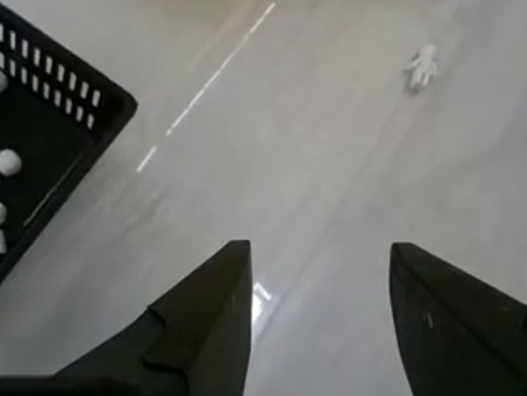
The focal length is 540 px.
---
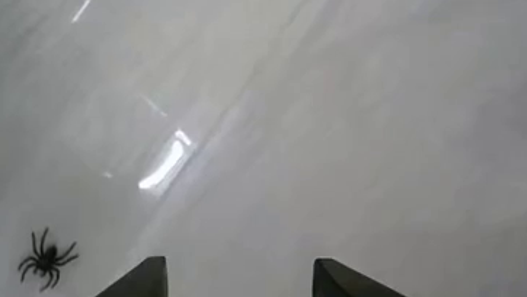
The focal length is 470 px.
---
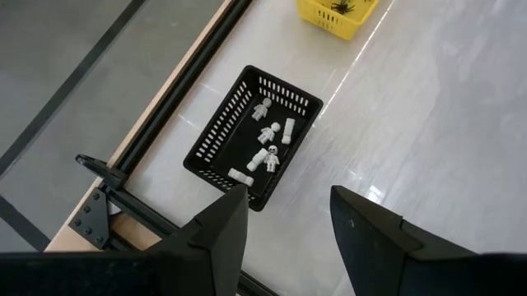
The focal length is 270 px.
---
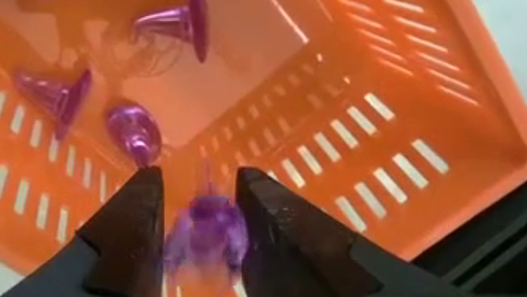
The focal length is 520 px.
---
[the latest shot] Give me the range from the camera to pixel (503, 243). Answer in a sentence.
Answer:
That's 244 mm.
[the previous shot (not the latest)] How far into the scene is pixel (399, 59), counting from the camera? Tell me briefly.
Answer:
386 mm.
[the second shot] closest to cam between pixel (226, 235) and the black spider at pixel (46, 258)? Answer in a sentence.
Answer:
That's the black spider at pixel (46, 258).
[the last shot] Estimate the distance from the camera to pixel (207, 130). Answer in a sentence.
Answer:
I'd say 176 mm.
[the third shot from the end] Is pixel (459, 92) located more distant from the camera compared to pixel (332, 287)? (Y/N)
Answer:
Y
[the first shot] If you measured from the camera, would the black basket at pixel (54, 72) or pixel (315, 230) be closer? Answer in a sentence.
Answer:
The black basket at pixel (54, 72) sits closer.
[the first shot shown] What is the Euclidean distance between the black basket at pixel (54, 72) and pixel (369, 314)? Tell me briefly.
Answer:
About 220 mm, straight-line.
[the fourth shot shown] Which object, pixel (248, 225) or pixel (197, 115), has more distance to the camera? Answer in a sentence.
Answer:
The more distant is pixel (197, 115).
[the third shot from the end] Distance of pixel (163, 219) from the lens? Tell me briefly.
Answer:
Roughly 278 mm.
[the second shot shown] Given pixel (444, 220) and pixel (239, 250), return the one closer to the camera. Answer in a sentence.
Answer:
That would be pixel (239, 250).
